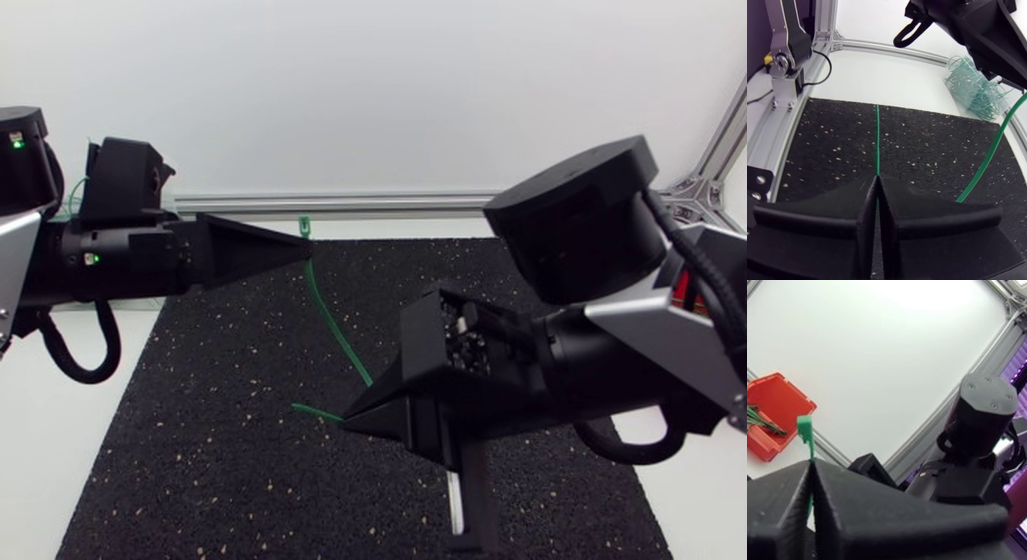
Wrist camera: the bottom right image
Depth reading at the surface at column 809, row 369?
Options: 81.0 cm | 55.8 cm | 117.6 cm
-> 81.0 cm
Quick check: how far is the surface at column 831, row 285 from the surface at column 809, row 369?
Options: 12.9 cm | 6.2 cm | 26.7 cm
-> 26.7 cm
What's the range from the camera to the surface at column 974, row 425?
Options: 32.5 cm | 22.4 cm
-> 22.4 cm
Say the depth of the surface at column 831, row 285.
Options: 39.4 cm | 75.6 cm
-> 75.6 cm
Would you say the surface at column 762, row 458 sits under 100 cm away from the camera?
Options: No | Yes
-> Yes
Check which of the surface at column 961, row 437 and the surface at column 782, row 289 is farther from the camera.
Options: the surface at column 961, row 437 | the surface at column 782, row 289
-> the surface at column 782, row 289
